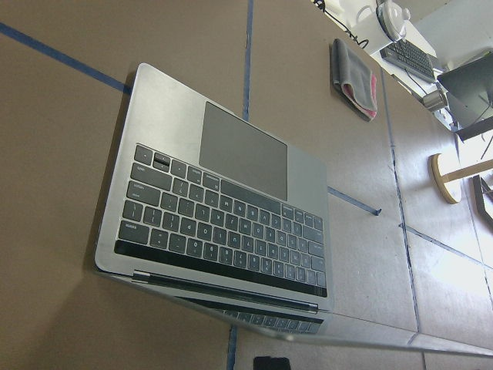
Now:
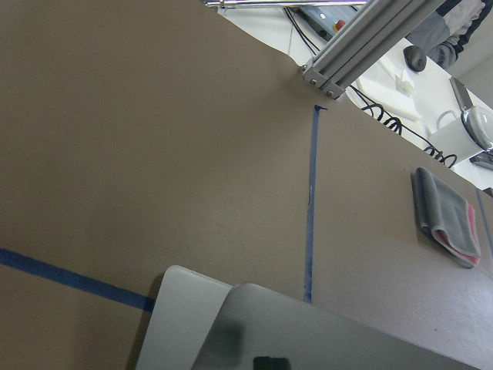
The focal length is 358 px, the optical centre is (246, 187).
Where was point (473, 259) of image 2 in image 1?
[371, 112]
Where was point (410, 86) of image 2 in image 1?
out of view
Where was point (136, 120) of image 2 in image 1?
out of view
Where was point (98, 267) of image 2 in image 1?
[85, 55]
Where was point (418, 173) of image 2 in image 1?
[335, 43]
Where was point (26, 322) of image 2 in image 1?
[37, 81]
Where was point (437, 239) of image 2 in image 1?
[345, 93]
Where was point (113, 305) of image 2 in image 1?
[100, 84]
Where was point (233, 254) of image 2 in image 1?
[188, 70]
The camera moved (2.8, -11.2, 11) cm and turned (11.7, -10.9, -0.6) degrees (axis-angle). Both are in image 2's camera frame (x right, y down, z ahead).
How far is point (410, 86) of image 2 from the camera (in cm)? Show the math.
Same point in image 1: out of view, so can't triangulate
Depth ≈ 99.9 cm
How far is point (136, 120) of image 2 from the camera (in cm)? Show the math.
Same point in image 1: out of view, so can't triangulate
Depth ≈ 34.8 cm
